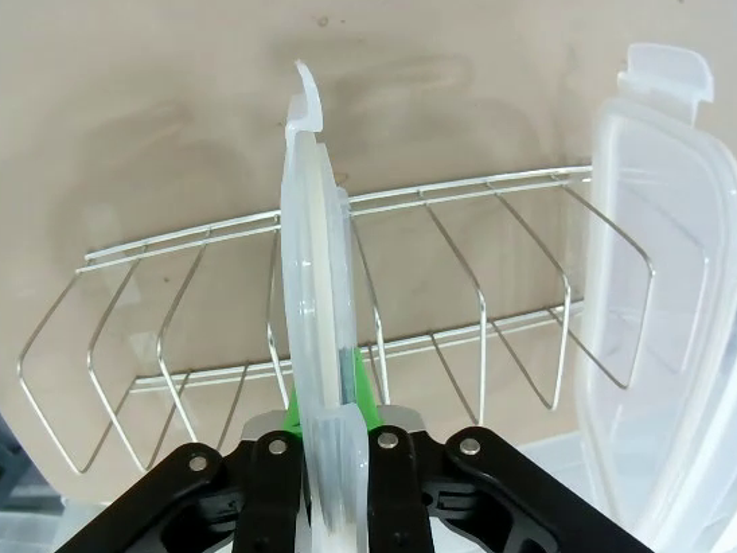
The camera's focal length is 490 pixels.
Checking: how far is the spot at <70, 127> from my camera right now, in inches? 8.3 inches.
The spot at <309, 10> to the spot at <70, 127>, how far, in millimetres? 135 millimetres.
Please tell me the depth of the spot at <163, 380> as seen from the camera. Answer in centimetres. 28.2 centimetres.
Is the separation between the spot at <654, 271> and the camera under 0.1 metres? No.
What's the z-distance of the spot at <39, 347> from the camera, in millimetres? 264 millimetres.
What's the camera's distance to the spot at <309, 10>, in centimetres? 20.3 centimetres.
